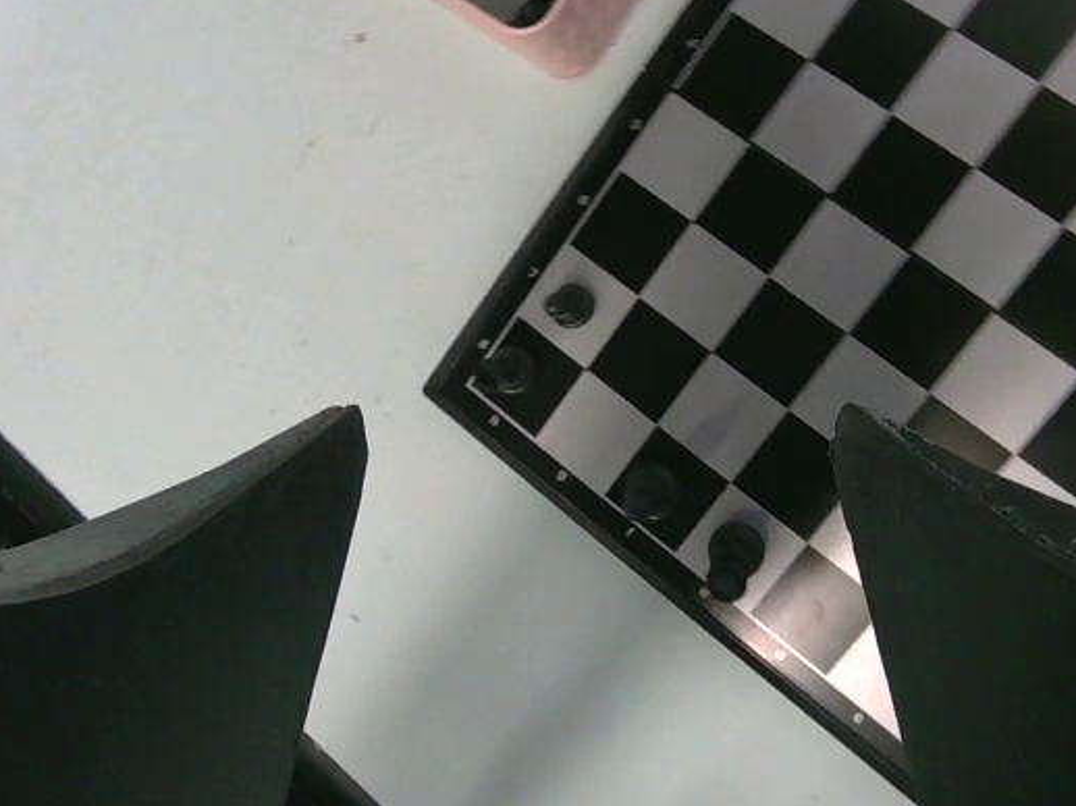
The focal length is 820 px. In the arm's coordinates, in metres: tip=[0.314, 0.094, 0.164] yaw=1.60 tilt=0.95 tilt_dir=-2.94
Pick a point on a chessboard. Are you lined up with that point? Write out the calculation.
Chessboard: at (923, 175)
Spot straight below the gripper: (692, 393)
Gap right in the picture ~ 0.075 m
Gap up in the picture ~ 0.069 m
Picture right, in the arm's axes = (cos(yaw), sin(yaw)) = (cos(1.60), sin(1.60)) = (-0.029, 1.000)
Picture up, in the arm's axes = (-sin(yaw), cos(yaw)) = (-1.000, -0.029)
Move = gap right * picture right + gap up * picture up = 0.075 * (-0.029, 1.000) + 0.069 * (-1.000, -0.029) = (-0.071, 0.073) m
New position = tip + move = (0.314, 0.094) + (-0.071, 0.073) = (0.243, 0.167) m
Distance to move = sqrt((-0.071)**2 + 0.073**2) = 0.102 m
Lined up (within 0.02 m)? 0.102 >= 0.02, so no
